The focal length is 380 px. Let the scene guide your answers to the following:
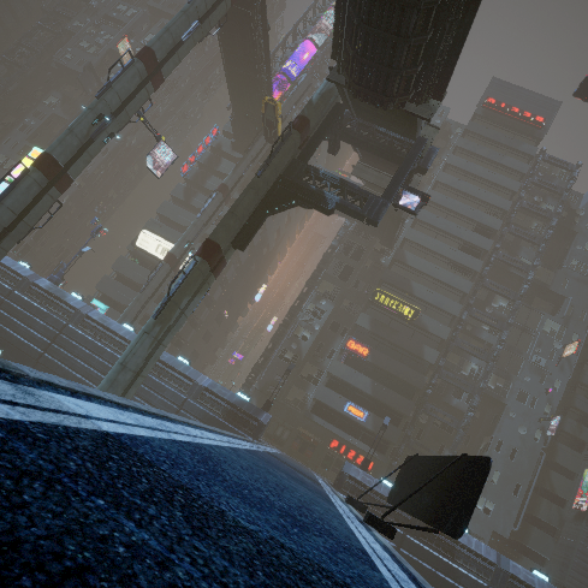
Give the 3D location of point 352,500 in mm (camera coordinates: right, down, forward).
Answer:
(2168, 7647, 13548)

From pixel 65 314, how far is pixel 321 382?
82.9 ft

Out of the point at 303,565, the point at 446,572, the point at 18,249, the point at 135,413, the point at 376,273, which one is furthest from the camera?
the point at 18,249

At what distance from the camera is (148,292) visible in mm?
35315

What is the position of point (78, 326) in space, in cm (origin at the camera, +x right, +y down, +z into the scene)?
(-1770, 280, 3138)

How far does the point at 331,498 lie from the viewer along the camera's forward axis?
37.0ft

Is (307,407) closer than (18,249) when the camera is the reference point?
Yes

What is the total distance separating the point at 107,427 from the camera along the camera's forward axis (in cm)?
304

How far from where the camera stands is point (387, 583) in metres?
3.58

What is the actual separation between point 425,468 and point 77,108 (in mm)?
68468

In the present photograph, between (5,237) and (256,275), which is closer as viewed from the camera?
(5,237)

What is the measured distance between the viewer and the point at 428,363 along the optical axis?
39112mm

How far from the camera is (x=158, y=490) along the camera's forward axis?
7.32ft

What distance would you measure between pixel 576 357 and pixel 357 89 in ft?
131

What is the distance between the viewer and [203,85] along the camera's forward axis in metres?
71.2

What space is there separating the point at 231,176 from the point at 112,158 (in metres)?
30.0

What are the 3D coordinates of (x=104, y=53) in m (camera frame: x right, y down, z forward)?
(-28.05, -35.08, 59.93)

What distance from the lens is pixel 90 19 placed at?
62.1 meters

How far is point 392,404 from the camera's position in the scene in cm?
3726

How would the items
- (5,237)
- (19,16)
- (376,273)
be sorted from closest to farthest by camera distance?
(5,237) → (376,273) → (19,16)

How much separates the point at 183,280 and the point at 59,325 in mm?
19102

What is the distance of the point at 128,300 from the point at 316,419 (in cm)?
2550

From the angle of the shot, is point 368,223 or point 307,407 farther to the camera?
point 307,407
